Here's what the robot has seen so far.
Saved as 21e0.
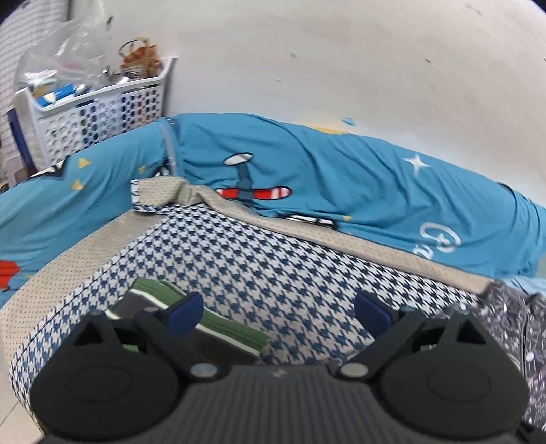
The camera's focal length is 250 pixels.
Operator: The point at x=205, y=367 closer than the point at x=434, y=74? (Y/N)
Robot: Y
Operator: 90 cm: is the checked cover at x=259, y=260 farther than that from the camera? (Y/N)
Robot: N
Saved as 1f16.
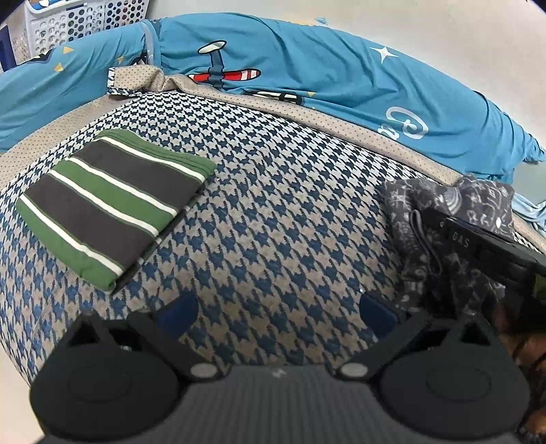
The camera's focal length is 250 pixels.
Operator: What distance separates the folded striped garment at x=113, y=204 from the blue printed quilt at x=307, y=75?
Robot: 36.8 cm
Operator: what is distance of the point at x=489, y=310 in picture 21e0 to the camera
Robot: 28.2 cm
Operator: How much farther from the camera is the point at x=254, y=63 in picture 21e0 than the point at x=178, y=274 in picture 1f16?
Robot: 26.4 cm
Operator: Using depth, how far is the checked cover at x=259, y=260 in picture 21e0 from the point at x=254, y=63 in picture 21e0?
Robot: 41.9 cm
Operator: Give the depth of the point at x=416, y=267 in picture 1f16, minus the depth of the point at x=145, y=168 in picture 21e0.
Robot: -25.5 cm
